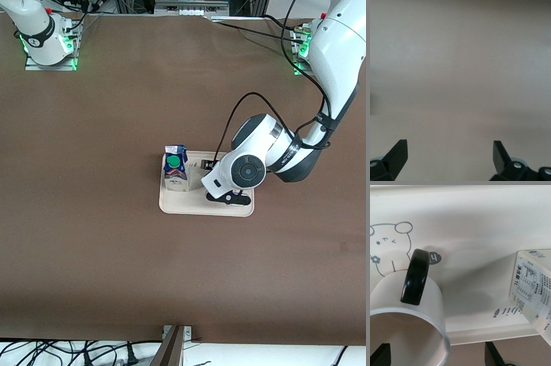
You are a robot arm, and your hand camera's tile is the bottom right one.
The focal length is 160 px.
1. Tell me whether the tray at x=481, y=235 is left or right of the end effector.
right
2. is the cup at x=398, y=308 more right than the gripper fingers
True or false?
false
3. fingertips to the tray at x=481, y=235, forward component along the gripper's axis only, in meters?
0.029
